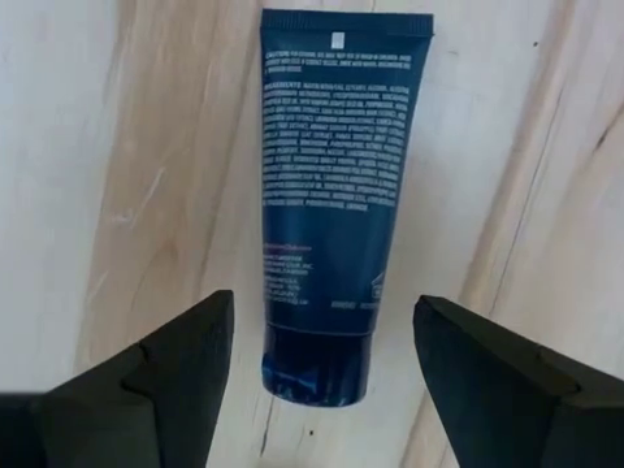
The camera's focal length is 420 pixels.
nearer the camera? the surface at (576, 217) or the surface at (294, 183) Answer: surface at (294, 183)
Out of the surface at (299, 232) and the surface at (135, 326), which is closer in? Answer: surface at (299, 232)
Please report the distance between the lens and the surface at (172, 105). I need it in cm. Answer: 11.9
